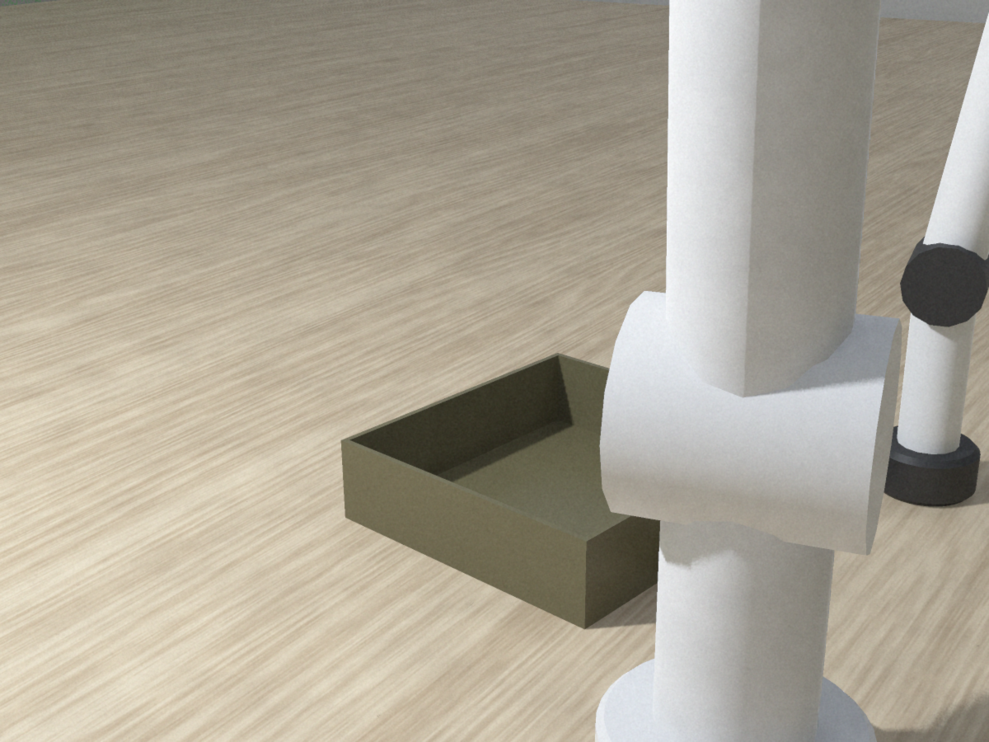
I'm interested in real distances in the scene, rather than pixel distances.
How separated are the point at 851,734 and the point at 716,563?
12.9cm

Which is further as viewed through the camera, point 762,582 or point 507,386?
point 507,386

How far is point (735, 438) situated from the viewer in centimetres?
52.8

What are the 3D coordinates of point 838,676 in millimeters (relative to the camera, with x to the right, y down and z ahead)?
(190, 168, 724)

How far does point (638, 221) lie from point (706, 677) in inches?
43.75

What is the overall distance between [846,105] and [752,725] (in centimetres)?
27.6

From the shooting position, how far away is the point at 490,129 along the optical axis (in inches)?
87.22

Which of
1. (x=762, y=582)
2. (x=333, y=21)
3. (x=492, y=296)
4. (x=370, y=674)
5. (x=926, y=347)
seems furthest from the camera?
(x=333, y=21)

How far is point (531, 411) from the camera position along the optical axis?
102.5cm

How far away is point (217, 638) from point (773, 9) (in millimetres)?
490

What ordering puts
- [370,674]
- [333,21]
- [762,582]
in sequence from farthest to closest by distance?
[333,21]
[370,674]
[762,582]

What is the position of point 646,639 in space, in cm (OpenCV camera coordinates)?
(8.8, 15.5, 76.0)

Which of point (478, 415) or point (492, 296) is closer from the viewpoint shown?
point (478, 415)

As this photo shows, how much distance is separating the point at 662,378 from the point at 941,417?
1.420 feet

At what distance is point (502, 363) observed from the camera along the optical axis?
3.872 feet

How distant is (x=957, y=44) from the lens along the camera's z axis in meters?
3.18

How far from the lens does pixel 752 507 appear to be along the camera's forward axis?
0.54 m

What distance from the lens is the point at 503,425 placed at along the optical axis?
3.294 feet

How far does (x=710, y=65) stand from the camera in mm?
477

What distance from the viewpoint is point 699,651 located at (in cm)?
58.2

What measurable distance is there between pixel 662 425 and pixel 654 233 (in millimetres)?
1074

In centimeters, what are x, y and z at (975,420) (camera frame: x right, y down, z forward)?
(38.5, 4.0, 105.1)

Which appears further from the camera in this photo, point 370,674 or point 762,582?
point 370,674
